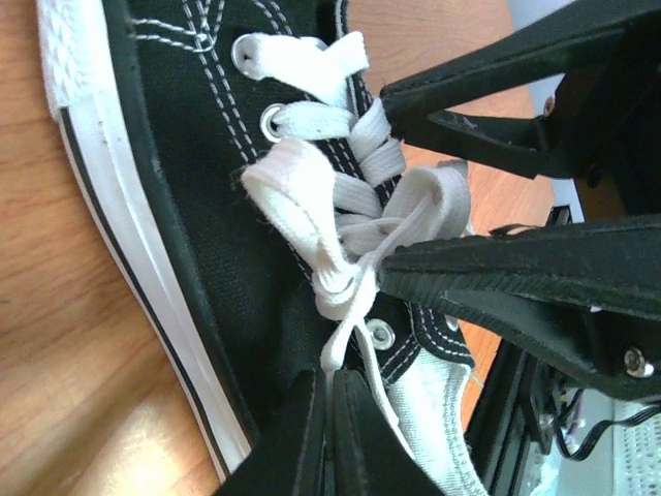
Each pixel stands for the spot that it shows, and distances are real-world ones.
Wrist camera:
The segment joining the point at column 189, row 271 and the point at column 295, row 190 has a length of 3.2 cm.
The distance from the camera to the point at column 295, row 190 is 7.7 cm.
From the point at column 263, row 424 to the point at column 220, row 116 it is 7.6 cm.
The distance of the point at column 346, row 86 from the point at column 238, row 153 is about 3.5 cm.
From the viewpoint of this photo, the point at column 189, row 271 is 9.0 cm away.
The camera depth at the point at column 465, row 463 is 12.5 cm.
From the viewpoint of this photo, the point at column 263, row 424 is 10.0 cm away.
